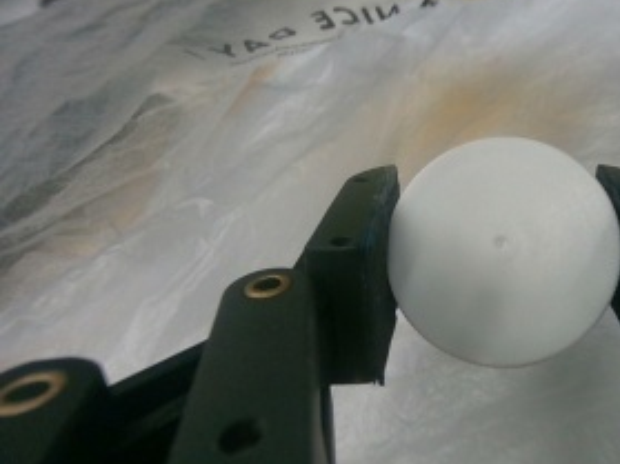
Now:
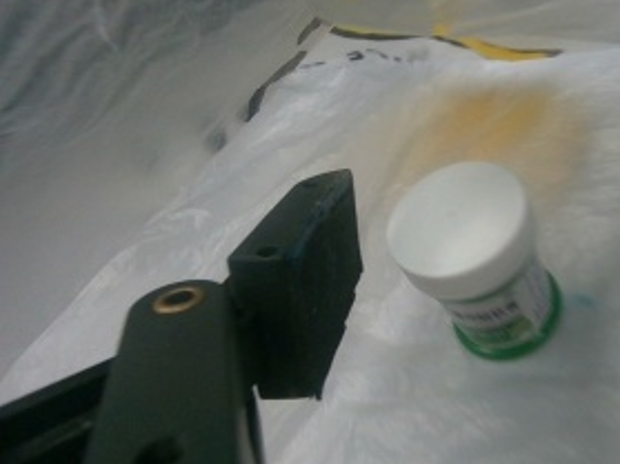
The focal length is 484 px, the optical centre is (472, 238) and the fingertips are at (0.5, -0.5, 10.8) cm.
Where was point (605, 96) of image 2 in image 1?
[586, 76]
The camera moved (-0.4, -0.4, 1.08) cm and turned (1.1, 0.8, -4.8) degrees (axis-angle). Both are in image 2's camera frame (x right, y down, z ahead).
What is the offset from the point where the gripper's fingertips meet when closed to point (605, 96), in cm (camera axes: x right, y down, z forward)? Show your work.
Same point in image 1: (586, 76)
Lens distortion: small
Without the rotation = (586, 76) rotated by (-1.1, -0.8, 4.8) degrees = (591, 96)
Shift in x = 591 - 605 = -14 px
Pixels from centre = 591 - 472 = 119 px
Depth = (focal length · move right - pixels from centre · move ahead) / shift = (484 · (-0.4) - 119 · 1.08) / (-14) = (-193.6 - 128.52) / (-14) = -322.12 / (-14) = 23.0 cm
Right of the camera = (x - centre x) · depth / focal length = (605 - 472) · 23.0 / 484 = 6.3 cm
Down from the camera = (y - centre y) · depth / focal length = (96 - 238) · 23.0 / 484 = -6.7 cm
Offset = (right, down, depth) - fingertips = (6.3, -6.7, 23.0) - (0.5, -0.5, 10.8) = (5.8, -6.2, 12.2) cm
Between the fingers? no
